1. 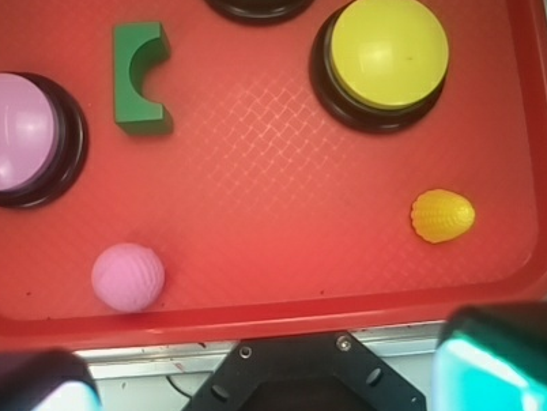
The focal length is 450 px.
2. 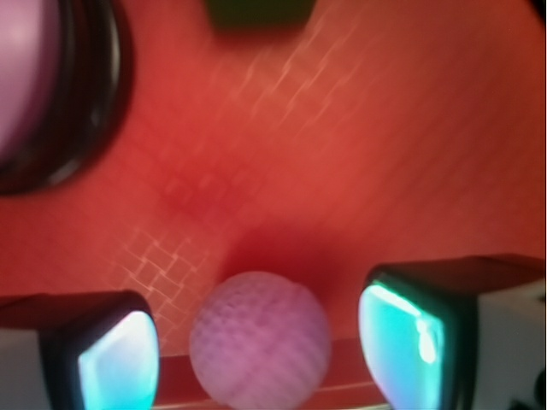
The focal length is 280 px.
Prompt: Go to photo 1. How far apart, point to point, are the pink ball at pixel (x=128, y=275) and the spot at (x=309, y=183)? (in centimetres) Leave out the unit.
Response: 12.0

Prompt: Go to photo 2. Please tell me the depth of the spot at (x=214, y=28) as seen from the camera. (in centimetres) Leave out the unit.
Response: 8.2

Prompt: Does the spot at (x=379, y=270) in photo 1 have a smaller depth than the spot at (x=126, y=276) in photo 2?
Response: no

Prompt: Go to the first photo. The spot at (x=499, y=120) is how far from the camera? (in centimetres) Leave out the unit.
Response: 28.8

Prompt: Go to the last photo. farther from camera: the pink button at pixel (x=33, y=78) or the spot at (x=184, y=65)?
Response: spot at (x=184, y=65)

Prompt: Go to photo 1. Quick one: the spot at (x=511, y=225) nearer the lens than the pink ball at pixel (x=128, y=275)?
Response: no

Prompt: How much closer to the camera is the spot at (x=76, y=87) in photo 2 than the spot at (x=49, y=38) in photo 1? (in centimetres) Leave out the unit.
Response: 21.0

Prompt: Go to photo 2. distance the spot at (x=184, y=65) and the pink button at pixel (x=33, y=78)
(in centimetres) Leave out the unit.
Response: 4.0

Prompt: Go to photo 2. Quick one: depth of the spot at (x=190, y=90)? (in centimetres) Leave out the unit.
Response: 8.5

